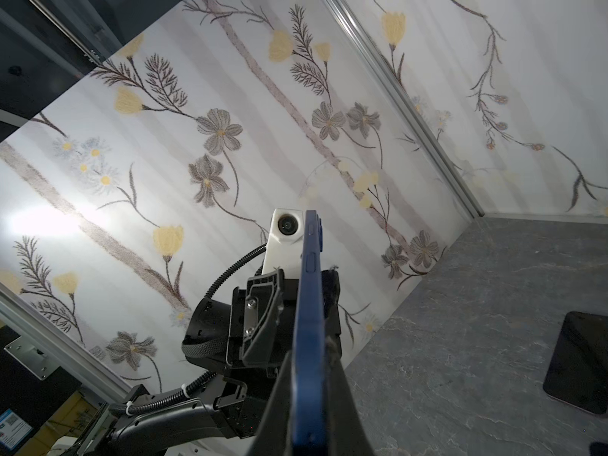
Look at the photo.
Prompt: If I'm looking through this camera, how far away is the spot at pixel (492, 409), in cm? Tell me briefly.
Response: The range from the camera to the spot at pixel (492, 409) is 43.1 cm.

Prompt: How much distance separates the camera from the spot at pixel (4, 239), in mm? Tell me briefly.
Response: Relative to the camera, the spot at pixel (4, 239) sits at a depth of 587 mm.

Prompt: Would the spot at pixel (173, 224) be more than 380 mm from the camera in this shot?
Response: yes

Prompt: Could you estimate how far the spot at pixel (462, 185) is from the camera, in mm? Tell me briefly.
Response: In camera coordinates, the spot at pixel (462, 185) has a depth of 796 mm.

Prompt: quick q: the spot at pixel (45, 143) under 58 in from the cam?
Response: yes

